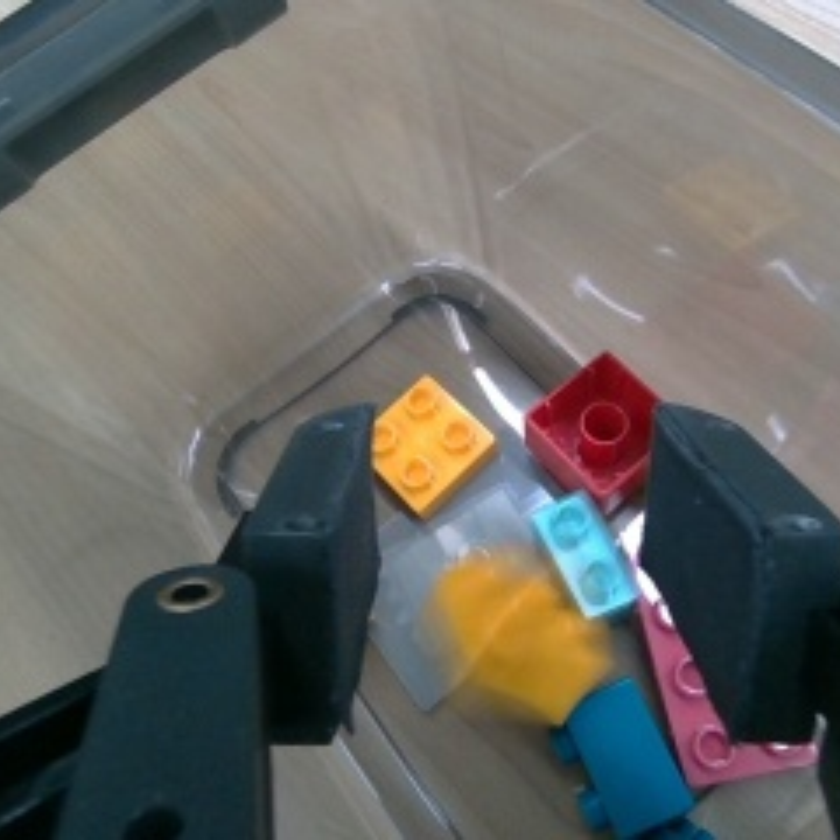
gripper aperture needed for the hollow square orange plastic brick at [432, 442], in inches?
Around 1.3 in.

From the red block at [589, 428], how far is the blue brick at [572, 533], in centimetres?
Around 3.0 cm.

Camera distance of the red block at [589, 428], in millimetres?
Around 209 mm.

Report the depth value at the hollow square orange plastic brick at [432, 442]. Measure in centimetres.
Around 22.6 cm.

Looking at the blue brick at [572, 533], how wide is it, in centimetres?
Around 1.5 cm.

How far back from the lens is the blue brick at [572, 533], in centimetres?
Around 19.8 cm.

